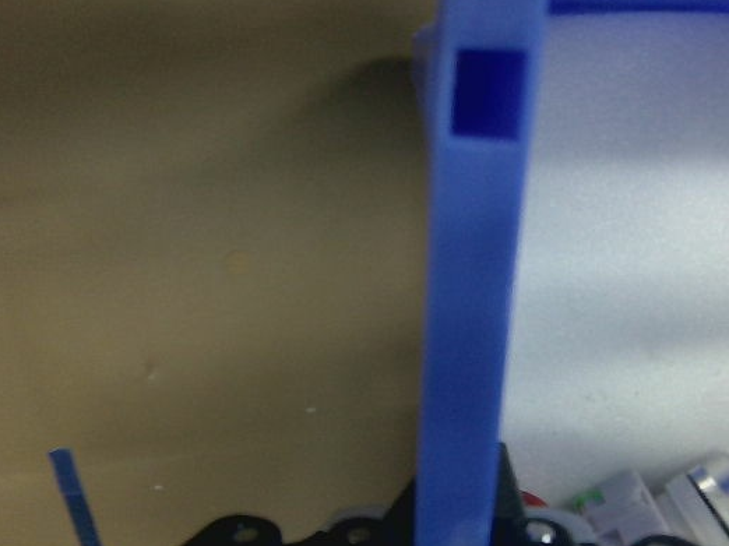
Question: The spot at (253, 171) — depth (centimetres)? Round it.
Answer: The spot at (253, 171) lies at roughly 25 cm from the camera.

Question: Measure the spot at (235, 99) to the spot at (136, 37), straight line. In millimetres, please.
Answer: The direct distance between the spot at (235, 99) and the spot at (136, 37) works out to 41 mm.

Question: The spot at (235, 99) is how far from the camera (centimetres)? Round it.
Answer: From the lens, the spot at (235, 99) is about 24 cm away.

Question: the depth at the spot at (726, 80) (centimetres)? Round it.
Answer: Seen from the camera, the spot at (726, 80) lies at a depth of 20 cm.

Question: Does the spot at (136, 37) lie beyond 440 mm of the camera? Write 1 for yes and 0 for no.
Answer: 0

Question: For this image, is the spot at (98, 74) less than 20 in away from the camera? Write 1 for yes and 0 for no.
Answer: 1

